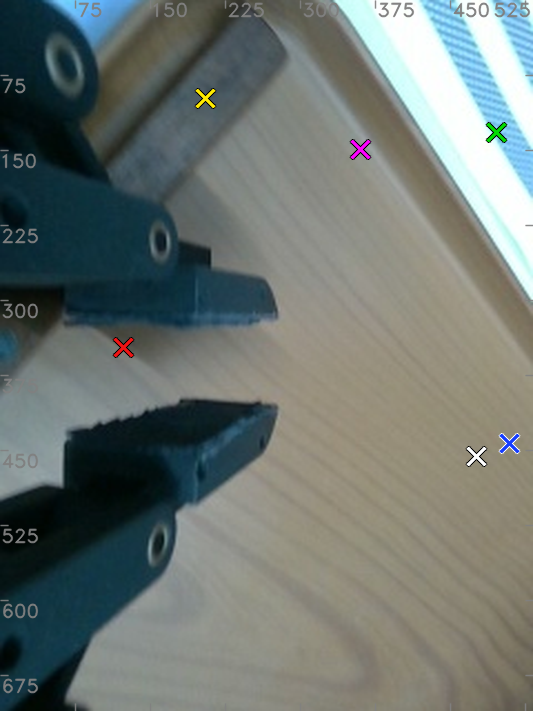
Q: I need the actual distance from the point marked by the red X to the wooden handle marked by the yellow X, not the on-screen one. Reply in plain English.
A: The distance separating the point marked by the red X and the wooden handle marked by the yellow X is roughly 6.0 centimeters.
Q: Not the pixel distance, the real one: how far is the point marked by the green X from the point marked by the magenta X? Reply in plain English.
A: The 3D distance between the point marked by the green X and the point marked by the magenta X comes to 5.8 centimeters.
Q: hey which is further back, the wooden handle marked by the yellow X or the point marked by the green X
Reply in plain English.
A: Given the wooden handle marked by the yellow X and the point marked by the green X, the farther one from the lens is the point marked by the green X.
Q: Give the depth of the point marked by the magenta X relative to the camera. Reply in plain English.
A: The image puts the point marked by the magenta X at a depth of 12.8 centimeters.
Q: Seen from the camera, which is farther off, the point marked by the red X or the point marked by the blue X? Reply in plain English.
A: Between the point marked by the red X and the point marked by the blue X, the greater distance from the camera belongs to the point marked by the blue X.
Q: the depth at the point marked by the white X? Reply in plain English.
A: The estimated depth of the point marked by the white X from the camera is 19.0 centimeters.
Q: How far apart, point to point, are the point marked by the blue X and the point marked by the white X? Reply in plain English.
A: The point marked by the blue X and the point marked by the white X are 1.9 centimeters apart.
